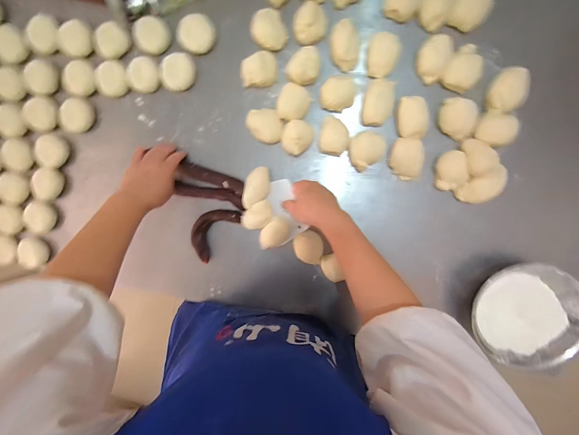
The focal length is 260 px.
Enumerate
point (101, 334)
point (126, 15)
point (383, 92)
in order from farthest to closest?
1. point (126, 15)
2. point (383, 92)
3. point (101, 334)

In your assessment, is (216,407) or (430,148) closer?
(216,407)

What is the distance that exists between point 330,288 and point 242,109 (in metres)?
0.426

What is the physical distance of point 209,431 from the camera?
0.179 metres

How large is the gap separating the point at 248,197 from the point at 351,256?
0.231 metres

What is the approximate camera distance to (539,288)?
0.470m

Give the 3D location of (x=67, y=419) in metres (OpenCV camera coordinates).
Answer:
(-0.162, 0.147, 0.187)

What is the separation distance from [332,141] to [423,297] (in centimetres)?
35.6

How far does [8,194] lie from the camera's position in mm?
582

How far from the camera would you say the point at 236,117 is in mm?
527

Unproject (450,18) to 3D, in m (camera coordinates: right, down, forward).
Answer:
(0.290, -0.360, 0.462)

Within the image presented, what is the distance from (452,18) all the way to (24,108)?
2.911 ft

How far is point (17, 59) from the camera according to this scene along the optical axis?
55.1 centimetres

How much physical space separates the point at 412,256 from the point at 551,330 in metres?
0.266

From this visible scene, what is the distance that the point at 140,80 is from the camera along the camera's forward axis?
0.518 meters

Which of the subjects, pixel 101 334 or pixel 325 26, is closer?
pixel 101 334

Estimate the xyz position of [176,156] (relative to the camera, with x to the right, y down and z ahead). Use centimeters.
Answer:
(-21.8, -11.8, 49.5)

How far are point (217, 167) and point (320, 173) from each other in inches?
8.45

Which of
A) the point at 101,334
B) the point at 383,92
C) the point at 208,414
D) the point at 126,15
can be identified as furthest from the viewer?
the point at 126,15

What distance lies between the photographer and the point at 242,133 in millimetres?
523

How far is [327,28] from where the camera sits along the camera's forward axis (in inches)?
19.35

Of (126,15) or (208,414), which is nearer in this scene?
(208,414)

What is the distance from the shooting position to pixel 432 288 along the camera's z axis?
505 mm
